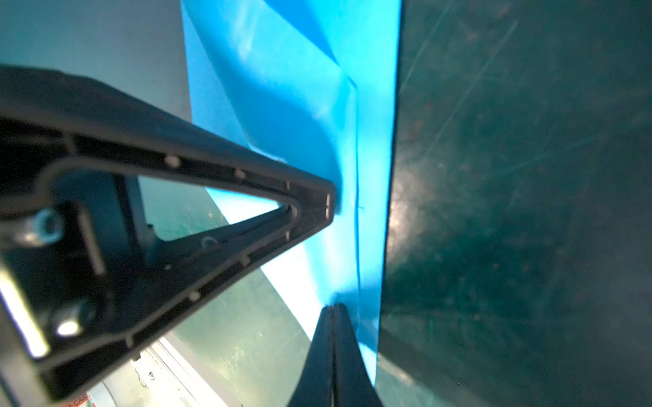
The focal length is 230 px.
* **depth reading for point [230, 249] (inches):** 2.6
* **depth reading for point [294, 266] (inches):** 4.0
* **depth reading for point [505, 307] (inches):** 2.5
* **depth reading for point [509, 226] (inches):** 2.3
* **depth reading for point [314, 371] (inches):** 2.5
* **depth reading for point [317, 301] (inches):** 3.9
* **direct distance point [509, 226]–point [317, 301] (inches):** 3.0
